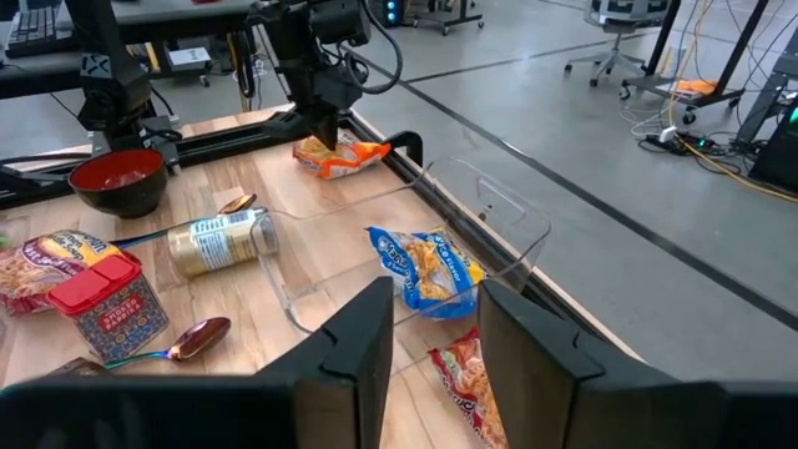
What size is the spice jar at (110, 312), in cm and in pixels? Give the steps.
Real size ~ 9.1 cm
Edge pixels: (86, 269), (133, 352)
Size in the image = sqrt((133 - 86)**2 + (352 - 269)**2) = 95 px
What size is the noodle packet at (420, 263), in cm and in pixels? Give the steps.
Real size ~ 12.5 cm
Edge pixels: (384, 230), (471, 311)
Size in the image = sqrt((471 - 384)**2 + (311 - 230)**2) = 119 px
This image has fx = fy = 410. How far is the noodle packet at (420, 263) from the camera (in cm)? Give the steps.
Distance from the camera = focal length * real size / size in the image = 410 * 12.5 / 119 = 43.1 cm
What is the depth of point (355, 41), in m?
0.514
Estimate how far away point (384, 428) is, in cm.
33.7
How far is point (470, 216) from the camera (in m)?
0.540
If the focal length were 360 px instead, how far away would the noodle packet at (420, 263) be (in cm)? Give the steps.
Distance from the camera = focal length * real size / size in the image = 360 * 12.5 / 119 = 37.8 cm
